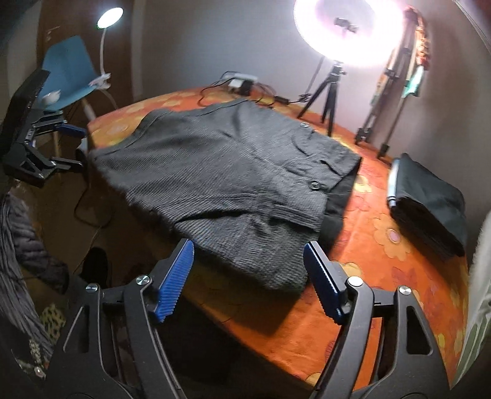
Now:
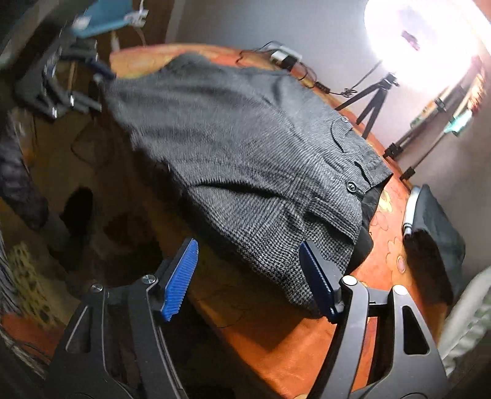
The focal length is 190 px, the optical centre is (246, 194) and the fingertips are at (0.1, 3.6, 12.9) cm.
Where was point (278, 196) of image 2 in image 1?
[245, 212]
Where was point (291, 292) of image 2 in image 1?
[266, 281]
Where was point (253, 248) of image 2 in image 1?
[228, 254]
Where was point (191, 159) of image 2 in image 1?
[173, 202]
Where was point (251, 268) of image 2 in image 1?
[229, 269]
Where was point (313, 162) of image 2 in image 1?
[273, 176]
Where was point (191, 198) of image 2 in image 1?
[177, 230]
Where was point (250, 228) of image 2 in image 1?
[224, 240]
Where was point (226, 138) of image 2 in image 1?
[198, 179]
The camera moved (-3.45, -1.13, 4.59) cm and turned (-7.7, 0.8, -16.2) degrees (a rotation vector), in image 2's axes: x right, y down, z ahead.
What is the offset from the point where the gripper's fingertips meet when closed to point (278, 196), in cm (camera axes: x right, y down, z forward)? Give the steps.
In image 1: (245, 212)
Lens distortion: small
With the camera's turn undone = (245, 212) rotated by (7.7, -0.8, 16.2) degrees = (241, 185)
Parallax in x = 241 - 278 = -37 px
Pixels from centre = 241 - 246 = -5 px
Depth = (focal length * move right - pixels from centre * move ahead) / parallax = (190 * (-3.45) - (-5) * 4.59) / (-37) = (-655.5 - (-22.95)) / (-37) = -632.55 / (-37) = 17.1 cm
Right of the camera = (x - centre x) * depth / focal length = (278 - 246) * 17.1 / 190 = 2.9 cm
Down from the camera = (y - centre y) * depth / focal length = (196 - 194) * 17.1 / 190 = 0.2 cm
Offset = (right, down, depth) - fingertips = (2.9, 0.2, 17.1) - (0.1, 3.6, 12.9) = (2.8, -3.4, 4.2) cm
Between the fingers? no
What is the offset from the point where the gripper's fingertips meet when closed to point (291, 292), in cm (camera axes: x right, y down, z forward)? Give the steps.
In image 1: (266, 281)
Lens distortion: too large to triangulate
Depth by eye ≈ 11.8 cm
Right of the camera ≈ 3.2 cm
Down from the camera ≈ 7.0 cm
Offset = (right, down, depth) - fingertips = (3.2, 7.0, 11.8) - (0.1, 3.6, 12.9) = (3.1, 3.4, -1.1) cm
Between the fingers? no
